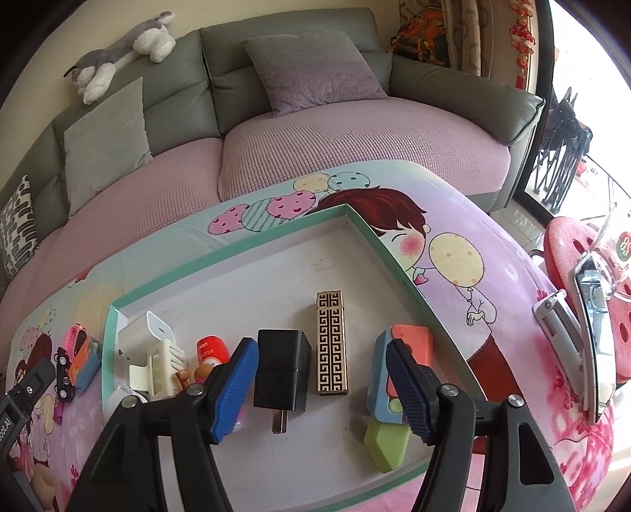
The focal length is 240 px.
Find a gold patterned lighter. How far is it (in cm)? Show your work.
Location: (331, 343)
Edge pixels: (318, 343), (345, 343)
Size in pixels = 345 - 318 = 27 px
Actual size ≈ 1.9 cm
Depth = focal length · actual size / size in pixels = 240 · 1.9 / 27 = 16.9 cm
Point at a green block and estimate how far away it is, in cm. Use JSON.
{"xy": [387, 441], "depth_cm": 12.3}
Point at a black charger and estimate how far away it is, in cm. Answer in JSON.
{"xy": [282, 370], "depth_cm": 13.5}
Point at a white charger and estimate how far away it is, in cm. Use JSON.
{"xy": [146, 331], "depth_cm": 15.9}
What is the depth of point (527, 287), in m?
0.184
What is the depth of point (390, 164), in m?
0.345
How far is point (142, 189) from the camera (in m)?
0.444
